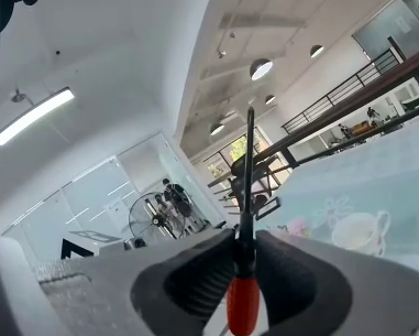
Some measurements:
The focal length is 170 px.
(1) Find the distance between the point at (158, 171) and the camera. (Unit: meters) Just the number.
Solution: 3.54
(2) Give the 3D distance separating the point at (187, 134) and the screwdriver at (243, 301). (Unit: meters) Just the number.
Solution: 5.86
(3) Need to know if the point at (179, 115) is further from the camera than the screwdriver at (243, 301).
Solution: Yes.
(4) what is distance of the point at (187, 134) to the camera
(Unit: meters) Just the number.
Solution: 5.77
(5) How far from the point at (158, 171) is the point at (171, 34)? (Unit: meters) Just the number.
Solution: 2.56
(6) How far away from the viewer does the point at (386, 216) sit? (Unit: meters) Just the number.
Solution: 0.22
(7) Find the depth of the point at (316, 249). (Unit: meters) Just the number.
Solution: 0.07
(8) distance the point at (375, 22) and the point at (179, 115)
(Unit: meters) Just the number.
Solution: 6.23
